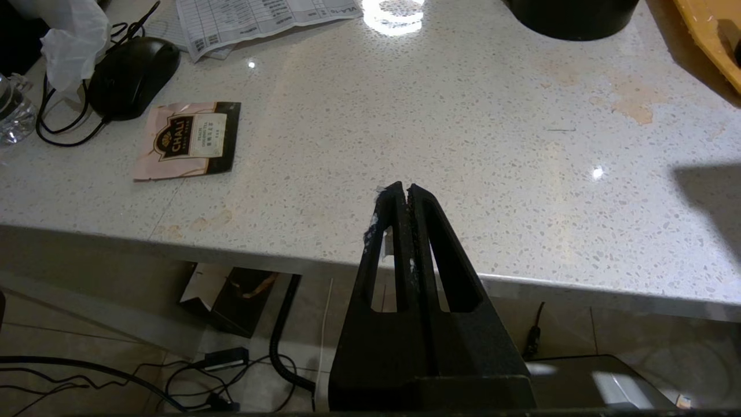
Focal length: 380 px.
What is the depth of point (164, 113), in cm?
39.3
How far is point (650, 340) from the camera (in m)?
1.022
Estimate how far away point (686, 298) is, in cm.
26.8
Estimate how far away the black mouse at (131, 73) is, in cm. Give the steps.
True size ≈ 11.2 cm
Endpoints: (99, 114), (159, 39)
Size in the image = √((159 − 99)² + (114 − 39)²) = 96 px
Depth = focal length × true size / size in the image = 380 × 11.2 / 96 = 44.3 cm
